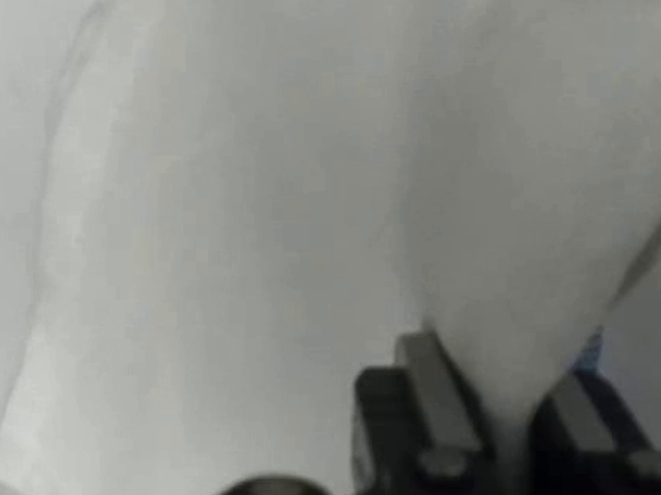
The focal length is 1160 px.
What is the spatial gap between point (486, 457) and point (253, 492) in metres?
0.031

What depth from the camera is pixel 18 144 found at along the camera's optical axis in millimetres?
696

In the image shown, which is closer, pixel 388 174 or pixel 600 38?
pixel 600 38

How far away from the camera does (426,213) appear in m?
0.170

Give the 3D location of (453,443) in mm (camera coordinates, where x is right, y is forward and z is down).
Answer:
(14, 136, 23)

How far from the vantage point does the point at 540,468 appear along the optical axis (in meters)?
0.143

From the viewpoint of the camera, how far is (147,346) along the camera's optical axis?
202mm

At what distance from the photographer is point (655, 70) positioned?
5.73 inches

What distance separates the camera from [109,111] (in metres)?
0.206

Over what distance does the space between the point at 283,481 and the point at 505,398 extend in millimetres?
44

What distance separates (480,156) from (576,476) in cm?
5.0

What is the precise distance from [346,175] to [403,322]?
2.6 centimetres

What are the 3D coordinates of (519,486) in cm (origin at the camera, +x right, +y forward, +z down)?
(2.4, 14.8, 3.1)

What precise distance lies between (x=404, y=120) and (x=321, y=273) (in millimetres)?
28

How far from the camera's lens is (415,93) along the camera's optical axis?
0.174 m

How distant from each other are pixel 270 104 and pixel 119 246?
3.9 cm

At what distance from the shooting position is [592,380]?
15.3 centimetres

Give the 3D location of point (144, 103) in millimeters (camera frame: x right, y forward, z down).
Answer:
(-33, 203, -25)

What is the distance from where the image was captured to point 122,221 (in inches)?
8.06
